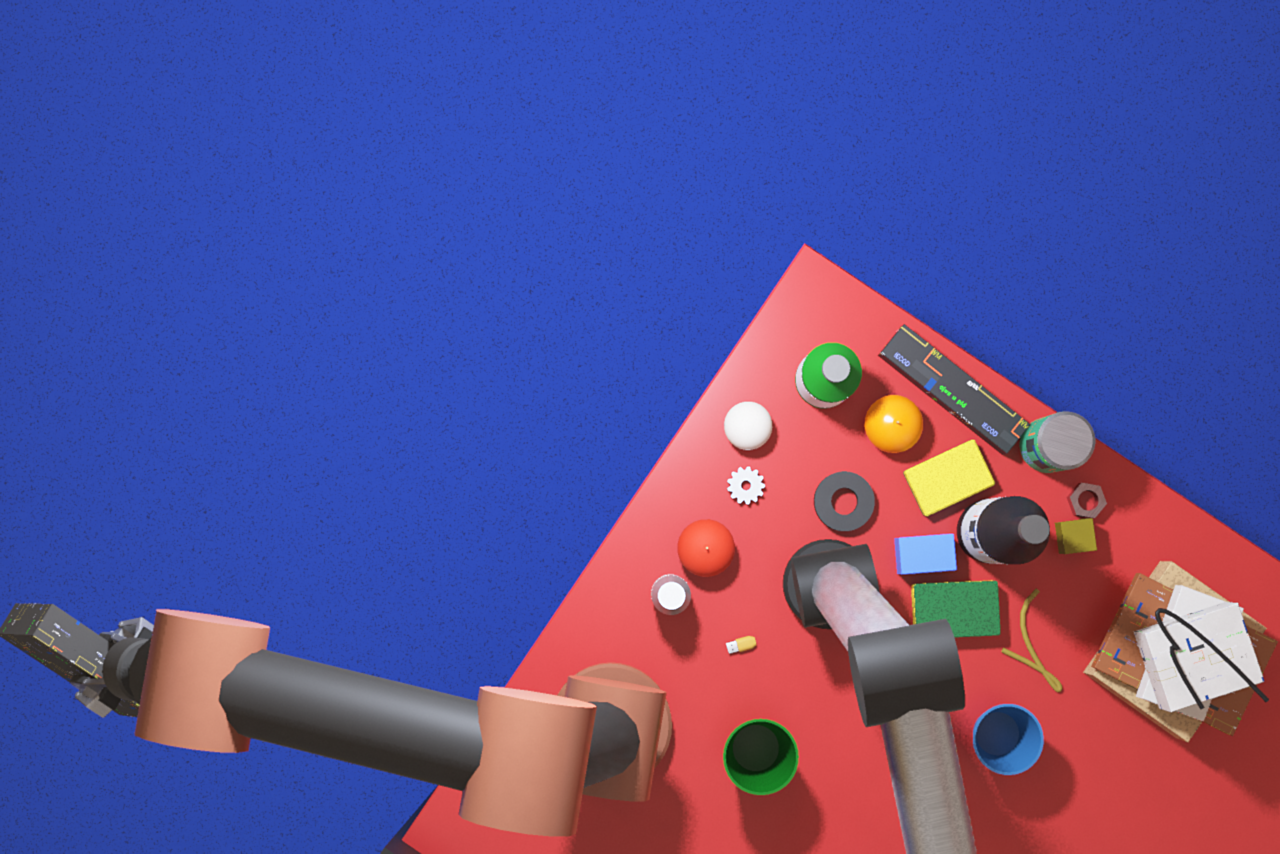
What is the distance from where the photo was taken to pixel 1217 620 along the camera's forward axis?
2351 millimetres

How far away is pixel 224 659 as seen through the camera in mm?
1975

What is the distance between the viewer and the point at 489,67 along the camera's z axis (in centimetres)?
322.5

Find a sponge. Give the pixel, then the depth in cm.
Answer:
(948, 478), 250.3 cm

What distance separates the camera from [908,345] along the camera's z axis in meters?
2.498

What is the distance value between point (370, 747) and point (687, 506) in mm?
683

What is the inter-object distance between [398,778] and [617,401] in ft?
2.136

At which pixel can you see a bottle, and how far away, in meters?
[670, 594], 2.412 meters

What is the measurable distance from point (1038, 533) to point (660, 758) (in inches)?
21.39

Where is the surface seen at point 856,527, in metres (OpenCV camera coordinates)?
(0.256, 0.119, 2.506)

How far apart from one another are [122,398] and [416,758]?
4.675 ft

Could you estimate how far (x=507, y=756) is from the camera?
190.9 cm

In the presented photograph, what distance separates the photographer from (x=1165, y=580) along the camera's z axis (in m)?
2.464

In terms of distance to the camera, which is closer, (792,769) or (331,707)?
(331,707)

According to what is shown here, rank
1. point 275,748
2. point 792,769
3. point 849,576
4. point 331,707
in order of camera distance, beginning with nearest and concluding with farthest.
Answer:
point 331,707, point 849,576, point 792,769, point 275,748

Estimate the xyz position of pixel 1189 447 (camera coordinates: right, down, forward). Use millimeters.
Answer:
(826, 31, 3191)

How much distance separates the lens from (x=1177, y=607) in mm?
2408

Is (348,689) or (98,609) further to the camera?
(98,609)

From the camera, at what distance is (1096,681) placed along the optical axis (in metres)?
2.509
